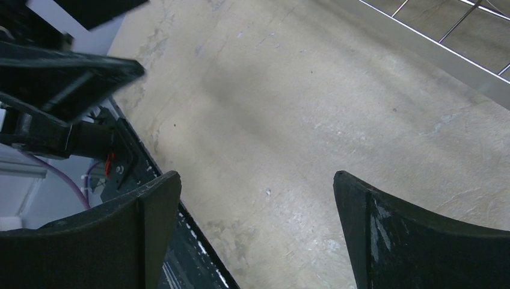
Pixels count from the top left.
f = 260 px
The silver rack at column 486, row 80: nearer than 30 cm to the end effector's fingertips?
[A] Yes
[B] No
A

